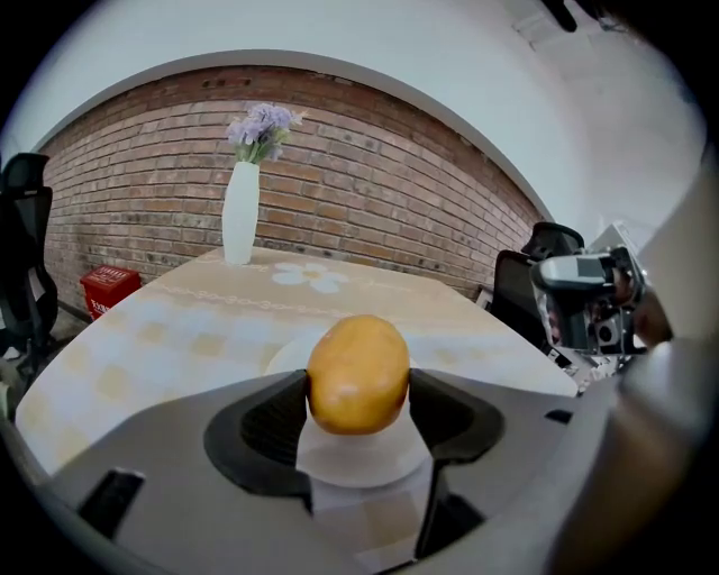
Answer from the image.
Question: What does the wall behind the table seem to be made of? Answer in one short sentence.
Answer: The wall seems to be made of reddish-brown bricks.

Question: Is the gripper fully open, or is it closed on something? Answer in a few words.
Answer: Closed on something

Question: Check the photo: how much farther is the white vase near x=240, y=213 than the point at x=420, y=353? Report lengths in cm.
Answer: 6.8 cm

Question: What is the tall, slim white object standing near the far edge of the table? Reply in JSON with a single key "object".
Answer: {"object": "vase"}

